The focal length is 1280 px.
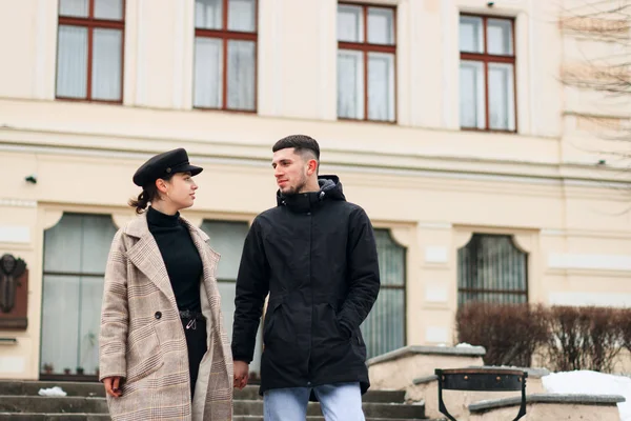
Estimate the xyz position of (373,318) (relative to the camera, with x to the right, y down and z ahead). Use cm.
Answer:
(86, 159, 1900)

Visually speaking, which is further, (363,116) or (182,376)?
(363,116)

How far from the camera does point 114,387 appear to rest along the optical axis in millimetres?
6043

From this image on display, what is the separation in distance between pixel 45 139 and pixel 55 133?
0.16 m

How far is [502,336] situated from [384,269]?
459 centimetres

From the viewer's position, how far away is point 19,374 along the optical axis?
17.2 m

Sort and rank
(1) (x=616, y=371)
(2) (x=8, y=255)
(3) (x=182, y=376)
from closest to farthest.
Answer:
(3) (x=182, y=376) < (1) (x=616, y=371) < (2) (x=8, y=255)

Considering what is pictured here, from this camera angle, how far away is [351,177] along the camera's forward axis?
62.0 ft

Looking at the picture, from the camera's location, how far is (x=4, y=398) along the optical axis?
1204cm

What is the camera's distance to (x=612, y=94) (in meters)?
19.7

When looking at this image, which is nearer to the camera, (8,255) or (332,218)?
(332,218)

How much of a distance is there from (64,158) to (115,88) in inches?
51.3

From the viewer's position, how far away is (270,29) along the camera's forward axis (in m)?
18.9

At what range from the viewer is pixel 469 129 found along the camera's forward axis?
1978 cm

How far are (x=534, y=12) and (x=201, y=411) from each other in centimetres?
1508

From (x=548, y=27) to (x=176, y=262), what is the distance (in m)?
14.8

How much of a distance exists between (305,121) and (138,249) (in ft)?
41.9

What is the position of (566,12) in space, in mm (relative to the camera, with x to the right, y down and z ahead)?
(3921, -3099, 20078)

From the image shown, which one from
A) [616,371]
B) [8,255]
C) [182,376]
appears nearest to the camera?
[182,376]

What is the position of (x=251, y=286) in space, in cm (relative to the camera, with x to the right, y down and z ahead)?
(-32, 39, 655)

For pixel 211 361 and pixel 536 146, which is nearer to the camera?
pixel 211 361

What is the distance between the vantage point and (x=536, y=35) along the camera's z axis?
20.0m

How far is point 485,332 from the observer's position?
1484 cm
